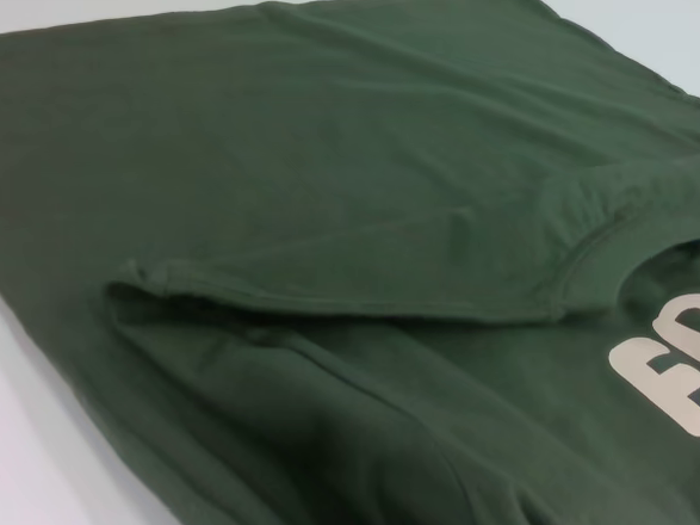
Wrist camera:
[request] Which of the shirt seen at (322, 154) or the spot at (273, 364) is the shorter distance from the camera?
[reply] the spot at (273, 364)
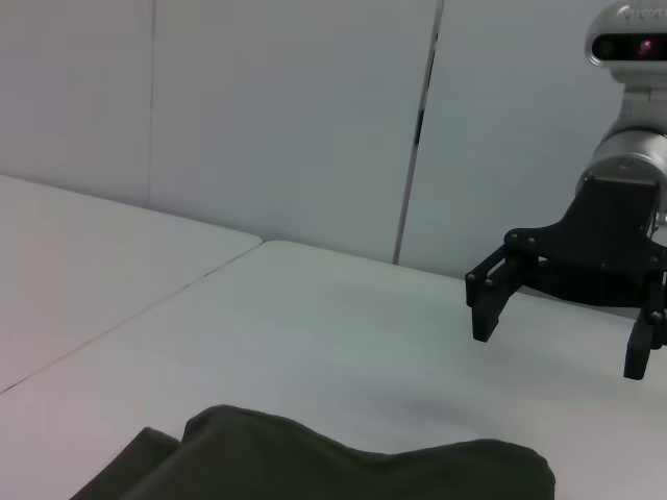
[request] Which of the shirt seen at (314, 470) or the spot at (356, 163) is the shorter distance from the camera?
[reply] the shirt seen at (314, 470)
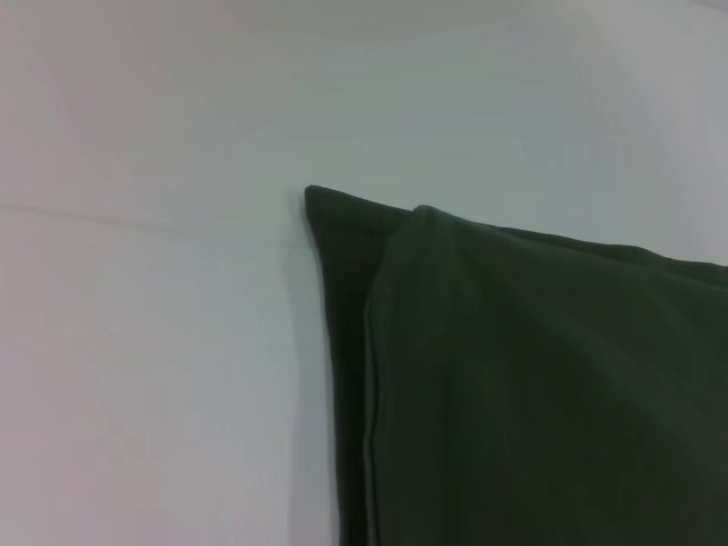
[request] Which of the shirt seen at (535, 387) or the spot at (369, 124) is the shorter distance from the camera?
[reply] the shirt seen at (535, 387)
